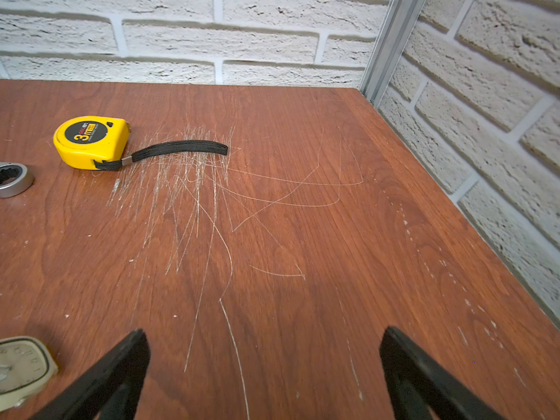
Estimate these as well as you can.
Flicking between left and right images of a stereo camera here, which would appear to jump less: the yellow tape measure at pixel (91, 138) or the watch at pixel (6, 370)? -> The yellow tape measure
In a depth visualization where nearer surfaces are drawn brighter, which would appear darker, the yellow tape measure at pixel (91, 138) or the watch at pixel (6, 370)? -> The yellow tape measure
